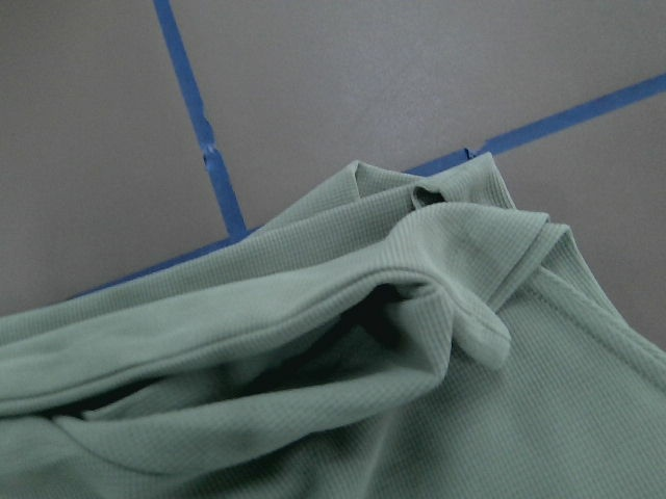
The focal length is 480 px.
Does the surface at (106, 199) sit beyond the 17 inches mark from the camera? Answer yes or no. no
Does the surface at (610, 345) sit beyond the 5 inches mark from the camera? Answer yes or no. yes
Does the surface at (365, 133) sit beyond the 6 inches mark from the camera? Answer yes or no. yes
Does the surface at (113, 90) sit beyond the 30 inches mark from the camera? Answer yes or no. no
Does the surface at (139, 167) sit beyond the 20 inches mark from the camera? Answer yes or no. no
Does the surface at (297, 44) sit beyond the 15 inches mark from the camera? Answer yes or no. no
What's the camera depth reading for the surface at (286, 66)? 11.2 inches
